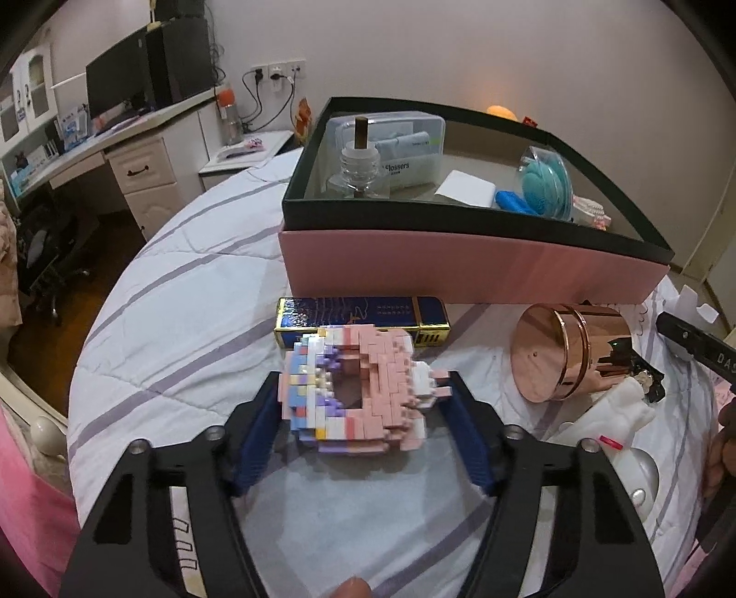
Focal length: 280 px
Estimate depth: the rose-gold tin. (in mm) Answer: 87 millimetres.
